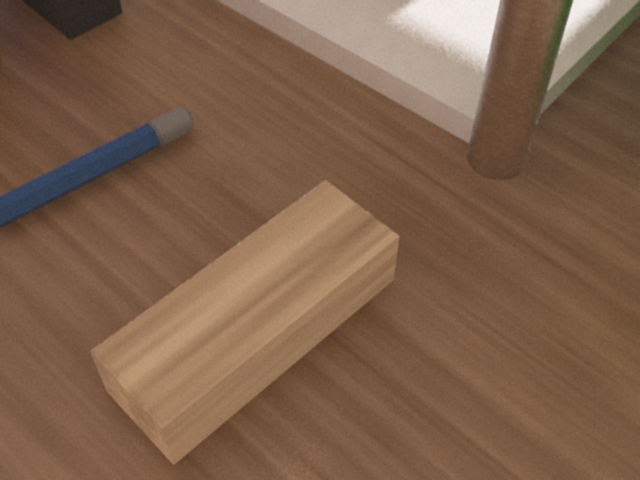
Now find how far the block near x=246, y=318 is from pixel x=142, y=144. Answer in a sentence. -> A straight line from pixel x=142, y=144 to the block near x=246, y=318 would be 3.3 inches long.
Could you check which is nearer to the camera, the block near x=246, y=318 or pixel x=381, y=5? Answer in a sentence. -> Comparing how far the block near x=246, y=318 and pixel x=381, y=5 are from the camera, the nearer is the block near x=246, y=318.
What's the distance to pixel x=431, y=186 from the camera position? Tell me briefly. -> Pixel x=431, y=186 sits 10.1 inches from the camera.
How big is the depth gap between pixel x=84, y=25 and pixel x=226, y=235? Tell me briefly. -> Depth-wise, pixel x=84, y=25 exceeds pixel x=226, y=235 by 2.1 inches.
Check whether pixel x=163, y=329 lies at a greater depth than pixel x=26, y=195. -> Nope.
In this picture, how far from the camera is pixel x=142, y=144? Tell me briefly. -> Pixel x=142, y=144 has a depth from the camera of 10.1 inches.
